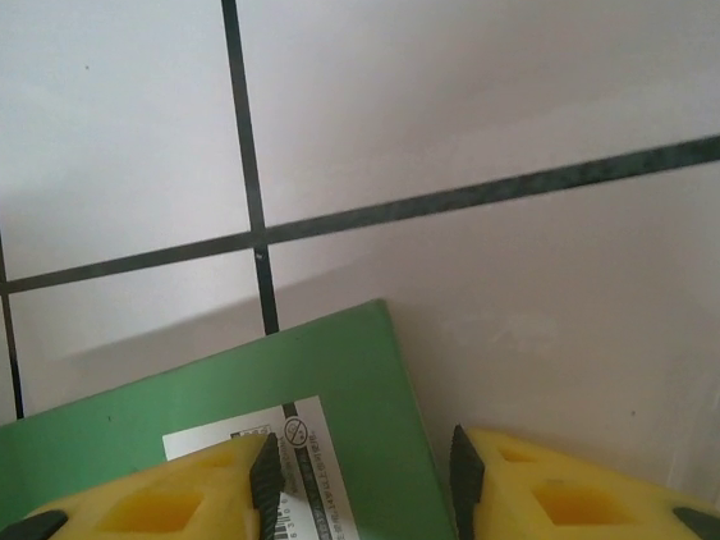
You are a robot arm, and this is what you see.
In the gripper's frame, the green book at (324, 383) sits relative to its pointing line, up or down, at 0.014 m up.
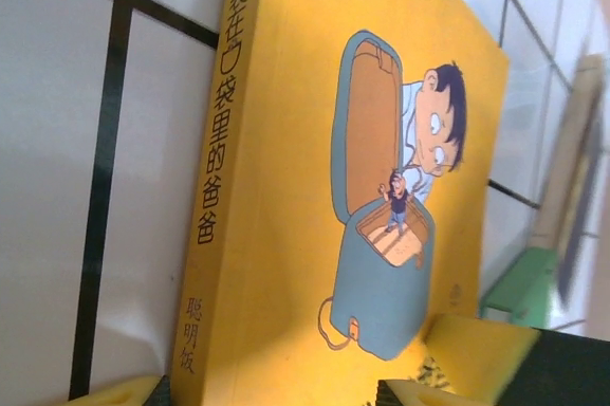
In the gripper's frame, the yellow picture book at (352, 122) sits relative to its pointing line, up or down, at 0.052 m up.
